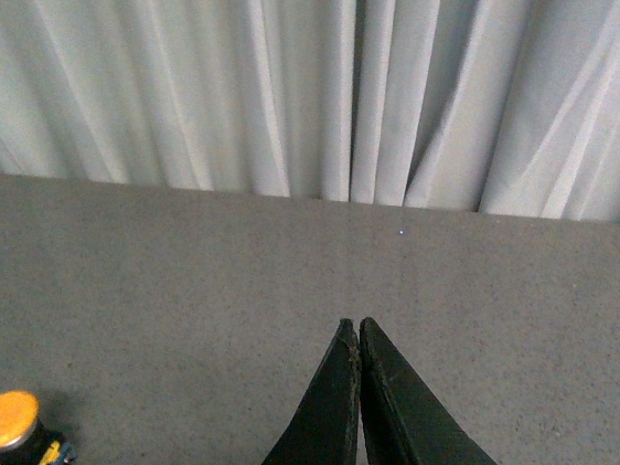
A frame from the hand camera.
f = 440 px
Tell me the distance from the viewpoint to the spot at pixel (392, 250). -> The camera sees the spot at pixel (392, 250) at a depth of 524 millimeters.
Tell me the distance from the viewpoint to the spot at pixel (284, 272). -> The camera sees the spot at pixel (284, 272) at a depth of 497 millimeters.
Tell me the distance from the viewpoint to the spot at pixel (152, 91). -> The camera sees the spot at pixel (152, 91) at a depth of 585 millimeters.
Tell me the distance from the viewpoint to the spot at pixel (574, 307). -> The camera sees the spot at pixel (574, 307) at a depth of 433 millimeters.
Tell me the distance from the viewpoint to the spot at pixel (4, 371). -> The camera sees the spot at pixel (4, 371) at a depth of 393 millimeters.
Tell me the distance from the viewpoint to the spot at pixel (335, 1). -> The camera sees the spot at pixel (335, 1) at a depth of 454 millimeters.
